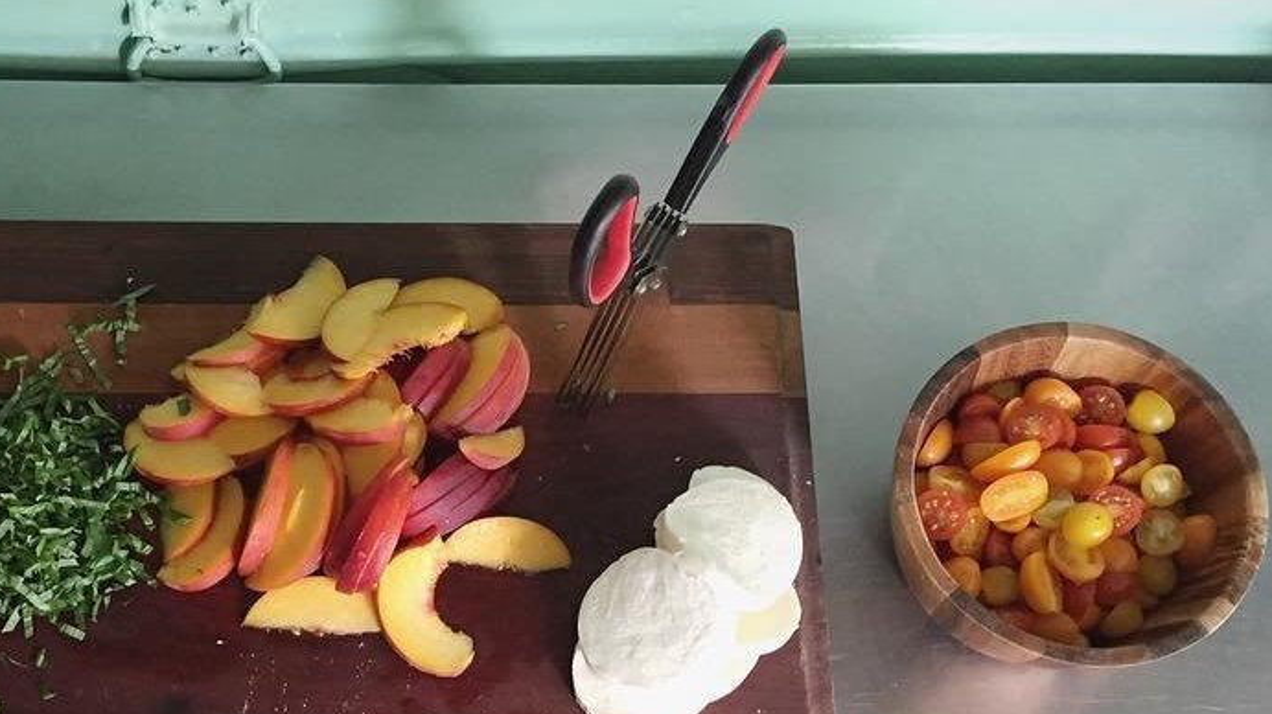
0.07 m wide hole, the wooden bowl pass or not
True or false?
false
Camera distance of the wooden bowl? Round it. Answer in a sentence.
The z-distance from the camera to the wooden bowl is 0.89 m.
